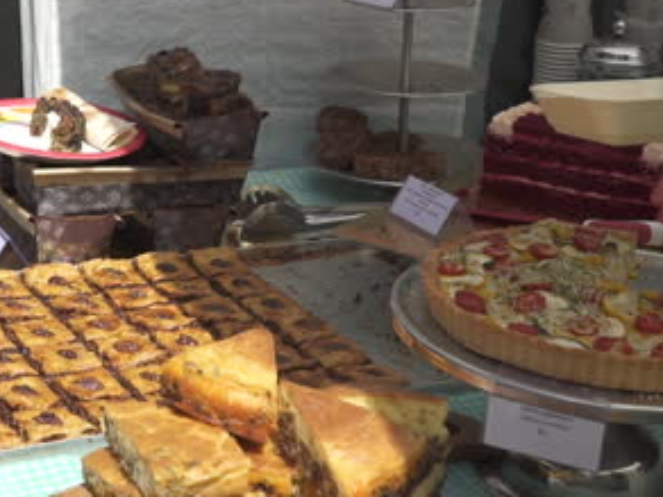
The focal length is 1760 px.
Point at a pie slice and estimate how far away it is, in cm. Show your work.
Position in the image: (228, 384)
Opposite edges: (162, 371), (275, 391)
Apparent size = √((275 - 162)² + (391 - 371)²) = 115 px
True size ≈ 11.0 cm
Depth = focal length × true size / apparent size = 1760 × 11.0 / 115 = 168.3 cm
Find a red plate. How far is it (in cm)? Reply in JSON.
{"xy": [23, 139], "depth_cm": 233.1}
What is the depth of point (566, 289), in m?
1.811
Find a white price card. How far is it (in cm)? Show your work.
Position in the image: (543, 434)
Opposite edges: (487, 418), (600, 450)
Apparent size = √((600 - 487)² + (450 - 418)²) = 117 px
True size ≈ 10.9 cm
Depth = focal length × true size / apparent size = 1760 × 10.9 / 117 = 164.0 cm
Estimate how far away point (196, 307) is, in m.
2.131
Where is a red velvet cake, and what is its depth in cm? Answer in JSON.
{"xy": [580, 171], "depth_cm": 230.1}
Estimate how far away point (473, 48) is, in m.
2.961
